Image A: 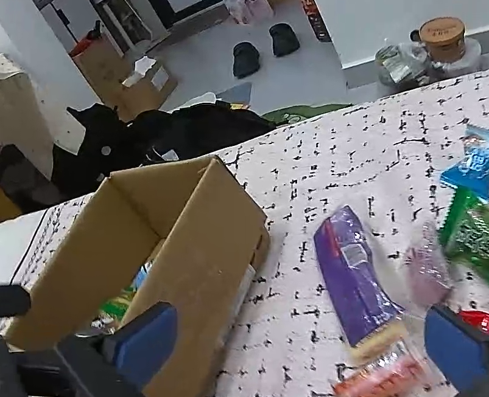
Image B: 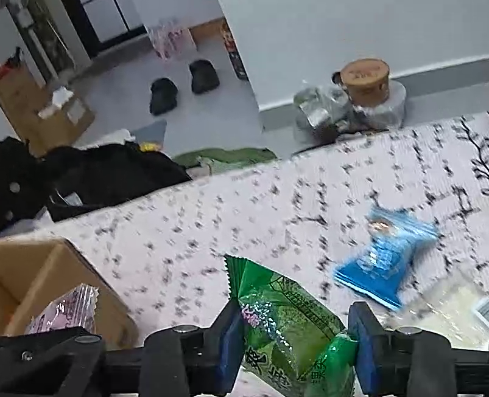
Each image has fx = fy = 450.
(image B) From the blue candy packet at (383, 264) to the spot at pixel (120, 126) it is 1.836 metres.
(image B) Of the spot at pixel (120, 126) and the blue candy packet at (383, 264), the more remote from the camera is the spot at pixel (120, 126).
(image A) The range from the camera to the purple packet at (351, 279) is 0.305 metres.
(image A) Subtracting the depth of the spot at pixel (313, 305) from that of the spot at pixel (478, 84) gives 0.060 metres.
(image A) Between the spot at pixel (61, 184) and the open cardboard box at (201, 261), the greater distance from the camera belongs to the spot at pixel (61, 184).
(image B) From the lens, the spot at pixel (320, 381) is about 0.118 metres away.
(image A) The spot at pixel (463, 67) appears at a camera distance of 1.142 metres.
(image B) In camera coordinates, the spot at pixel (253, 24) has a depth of 1.256 metres.
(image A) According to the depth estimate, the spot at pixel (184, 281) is 0.318 metres from the camera.
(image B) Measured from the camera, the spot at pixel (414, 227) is 0.278 metres away.
